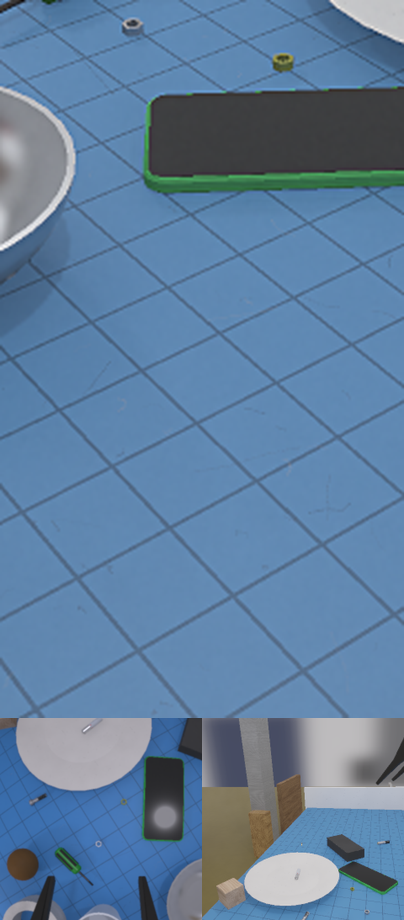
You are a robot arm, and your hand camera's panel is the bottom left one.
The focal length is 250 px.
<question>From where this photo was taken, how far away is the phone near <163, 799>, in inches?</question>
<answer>Approx. 16.4 inches.</answer>
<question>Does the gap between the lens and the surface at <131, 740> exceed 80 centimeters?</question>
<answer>No.</answer>
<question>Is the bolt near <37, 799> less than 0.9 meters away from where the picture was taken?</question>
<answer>Yes.</answer>
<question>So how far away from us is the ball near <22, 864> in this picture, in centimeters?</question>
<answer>Approx. 38.1 centimeters.</answer>
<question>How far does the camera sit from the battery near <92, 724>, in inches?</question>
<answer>Approx. 17.0 inches.</answer>
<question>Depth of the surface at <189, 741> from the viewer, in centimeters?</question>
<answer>Approx. 39.7 centimeters.</answer>
